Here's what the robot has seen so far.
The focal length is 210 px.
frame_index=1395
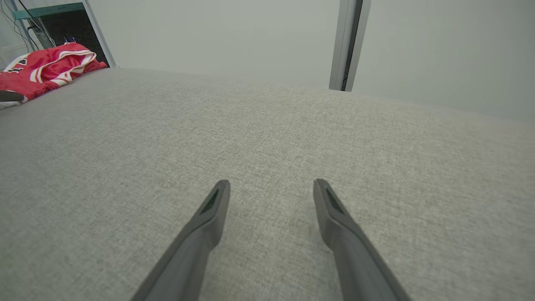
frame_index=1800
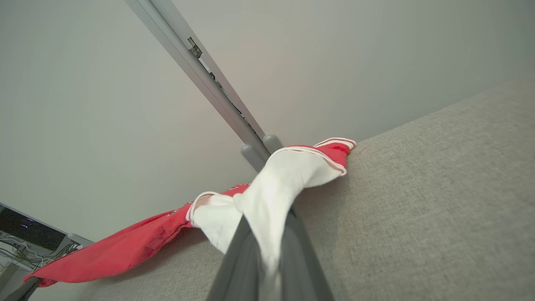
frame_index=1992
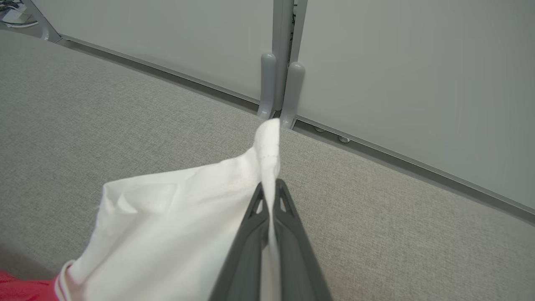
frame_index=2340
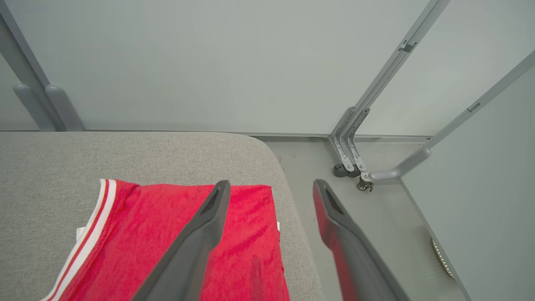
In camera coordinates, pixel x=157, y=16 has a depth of 44.2 centimetres.
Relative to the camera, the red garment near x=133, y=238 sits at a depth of 20.3 centimetres.
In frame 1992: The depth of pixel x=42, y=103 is 24.3 centimetres.
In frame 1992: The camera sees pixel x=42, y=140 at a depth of 20.8 centimetres.
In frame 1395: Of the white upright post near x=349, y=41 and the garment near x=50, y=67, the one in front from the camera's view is the garment.
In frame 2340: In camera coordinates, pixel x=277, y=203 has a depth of 31.7 centimetres.
